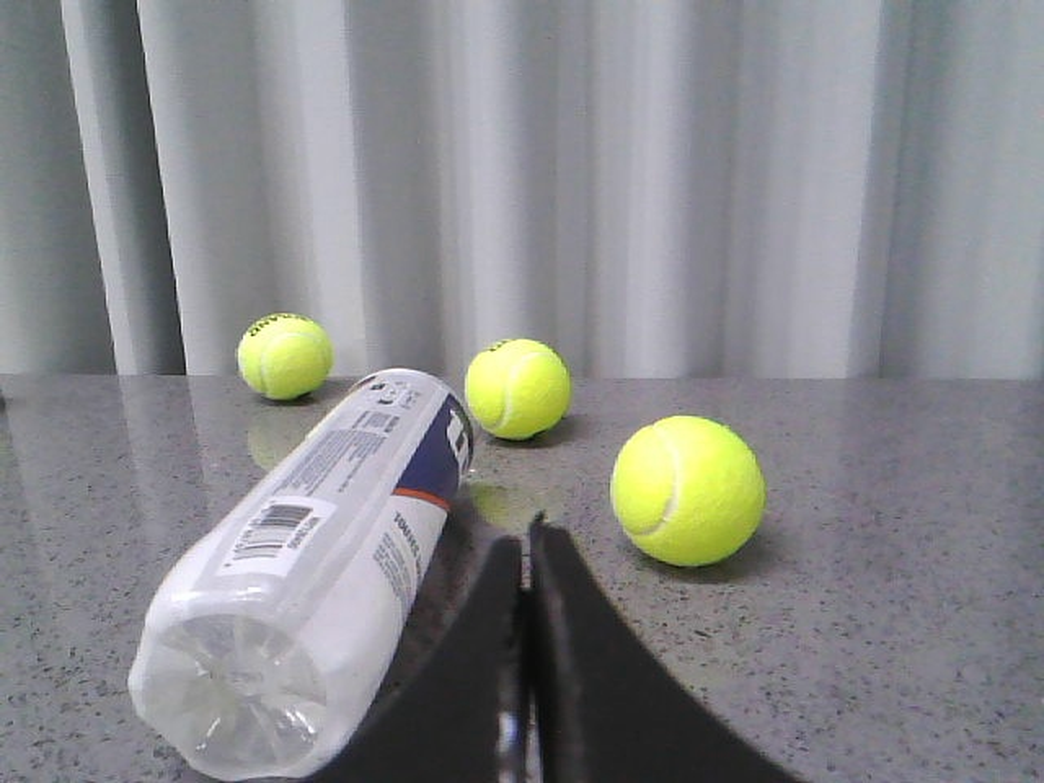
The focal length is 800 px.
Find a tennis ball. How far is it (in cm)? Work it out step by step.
Pixel: (687, 488)
Endpoints: (610, 491), (764, 491)
Apparent size = 764 − 610 = 154 px
Actual size ≈ 6.5 cm
Distance from the camera = focal length × actual size ÷ apparent size = 800 × 6.5 ÷ 154 = 33.8 cm
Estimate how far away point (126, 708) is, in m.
0.278
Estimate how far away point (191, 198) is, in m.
0.663
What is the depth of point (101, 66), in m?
0.644
